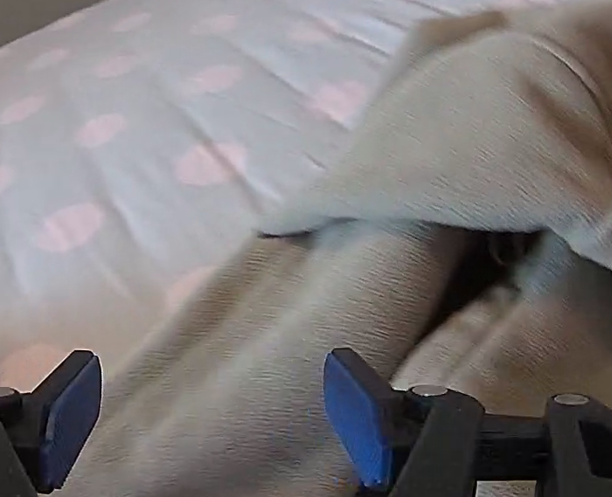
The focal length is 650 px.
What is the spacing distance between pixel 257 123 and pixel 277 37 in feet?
0.643

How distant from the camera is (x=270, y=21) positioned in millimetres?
841

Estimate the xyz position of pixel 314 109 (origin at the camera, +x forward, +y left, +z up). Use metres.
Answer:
(0.646, -0.010, 0.138)

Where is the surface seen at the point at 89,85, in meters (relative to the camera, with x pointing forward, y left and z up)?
(0.818, 0.283, 0.217)

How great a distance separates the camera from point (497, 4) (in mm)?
729

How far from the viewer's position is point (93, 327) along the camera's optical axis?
482 millimetres

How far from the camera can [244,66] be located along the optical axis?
0.752m

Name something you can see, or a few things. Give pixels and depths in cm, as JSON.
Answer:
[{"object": "polka-dot bed", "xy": [126, 80], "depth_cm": 79.7}]

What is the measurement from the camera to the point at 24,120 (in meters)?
0.784

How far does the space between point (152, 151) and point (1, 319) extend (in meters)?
0.238

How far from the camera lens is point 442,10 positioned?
74.9 centimetres

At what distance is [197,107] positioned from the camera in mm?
703

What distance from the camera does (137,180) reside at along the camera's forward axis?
0.618 metres

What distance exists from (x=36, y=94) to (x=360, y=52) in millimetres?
456
